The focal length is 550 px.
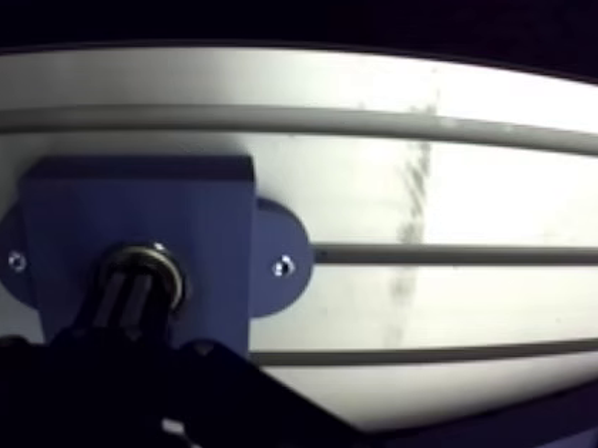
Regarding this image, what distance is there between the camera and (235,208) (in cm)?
16.8

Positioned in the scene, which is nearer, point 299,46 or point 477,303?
point 299,46

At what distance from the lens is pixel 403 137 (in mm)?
189

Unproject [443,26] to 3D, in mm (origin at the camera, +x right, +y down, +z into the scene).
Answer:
(277, -368, 952)

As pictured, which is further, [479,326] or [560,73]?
[479,326]

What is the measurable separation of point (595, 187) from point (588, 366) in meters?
0.103

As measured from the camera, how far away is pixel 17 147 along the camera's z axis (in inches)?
6.78

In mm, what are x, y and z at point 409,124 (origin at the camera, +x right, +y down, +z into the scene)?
(40, -35, 190)

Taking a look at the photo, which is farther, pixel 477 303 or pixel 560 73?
pixel 477 303

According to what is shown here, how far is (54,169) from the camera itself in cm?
16.3

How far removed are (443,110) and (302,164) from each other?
5.4 centimetres

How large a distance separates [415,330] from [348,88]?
104mm

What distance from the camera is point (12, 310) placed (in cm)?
19.9

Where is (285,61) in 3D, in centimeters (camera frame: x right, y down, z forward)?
(-0.4, -5.2, 17.2)

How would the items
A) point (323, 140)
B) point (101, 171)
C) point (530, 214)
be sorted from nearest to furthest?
point (101, 171), point (323, 140), point (530, 214)

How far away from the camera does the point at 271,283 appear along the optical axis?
19.4 cm

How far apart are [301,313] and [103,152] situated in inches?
3.80

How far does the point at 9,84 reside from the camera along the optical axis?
0.162 m

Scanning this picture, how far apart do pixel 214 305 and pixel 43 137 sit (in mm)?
83

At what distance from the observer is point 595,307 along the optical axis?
23.2cm

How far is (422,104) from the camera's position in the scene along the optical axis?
18.3cm

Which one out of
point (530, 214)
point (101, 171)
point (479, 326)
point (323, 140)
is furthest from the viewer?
point (479, 326)

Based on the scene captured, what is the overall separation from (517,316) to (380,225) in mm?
83
